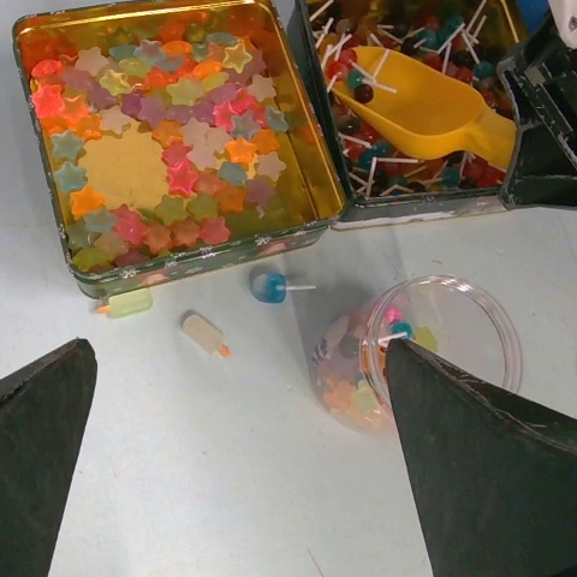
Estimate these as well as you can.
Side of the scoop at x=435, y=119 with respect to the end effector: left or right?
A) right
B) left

A)

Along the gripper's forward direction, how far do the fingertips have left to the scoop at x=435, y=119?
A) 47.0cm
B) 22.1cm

B)

